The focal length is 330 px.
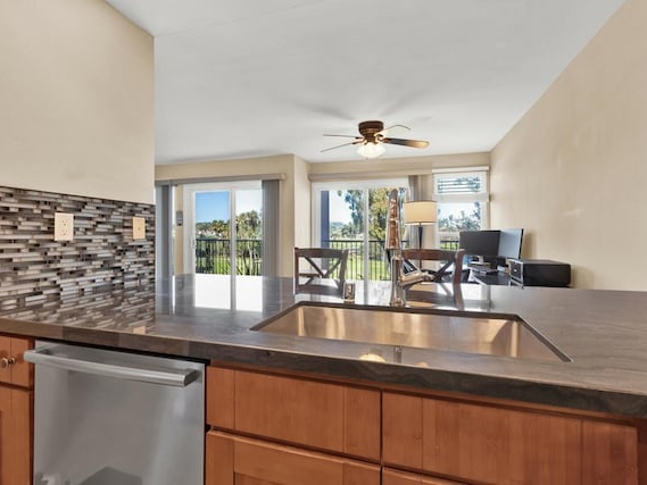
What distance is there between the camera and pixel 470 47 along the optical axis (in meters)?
2.19

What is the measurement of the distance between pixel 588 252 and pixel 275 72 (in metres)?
2.57

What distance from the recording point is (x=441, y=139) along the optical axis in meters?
4.23

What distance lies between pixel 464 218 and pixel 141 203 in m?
4.55

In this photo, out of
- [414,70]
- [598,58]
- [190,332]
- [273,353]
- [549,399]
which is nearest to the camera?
[549,399]

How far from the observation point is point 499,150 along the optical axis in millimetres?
4359

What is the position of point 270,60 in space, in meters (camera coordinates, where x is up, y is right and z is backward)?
(1.32, -0.39, -2.36)

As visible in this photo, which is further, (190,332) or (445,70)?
(445,70)

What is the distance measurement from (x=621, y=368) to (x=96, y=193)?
187 centimetres

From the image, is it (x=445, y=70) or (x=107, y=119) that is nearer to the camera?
(x=107, y=119)

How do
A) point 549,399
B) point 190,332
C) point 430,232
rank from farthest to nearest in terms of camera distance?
point 430,232 → point 190,332 → point 549,399

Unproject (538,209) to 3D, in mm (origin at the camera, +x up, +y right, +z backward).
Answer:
(311, 2026, -3073)

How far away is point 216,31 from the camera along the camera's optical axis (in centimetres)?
197

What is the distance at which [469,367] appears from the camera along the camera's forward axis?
0.59 m

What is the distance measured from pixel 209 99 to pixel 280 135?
3.96 feet

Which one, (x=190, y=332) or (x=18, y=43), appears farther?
(x=18, y=43)

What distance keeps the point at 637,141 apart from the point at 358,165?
12.9 ft

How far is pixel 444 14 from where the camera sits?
6.11ft

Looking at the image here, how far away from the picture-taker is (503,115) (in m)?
3.41

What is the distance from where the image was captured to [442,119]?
3545 mm

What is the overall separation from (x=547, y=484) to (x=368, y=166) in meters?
5.11

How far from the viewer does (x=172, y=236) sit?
5.74 metres

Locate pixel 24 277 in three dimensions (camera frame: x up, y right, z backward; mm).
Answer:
(-128, -1090, -1186)
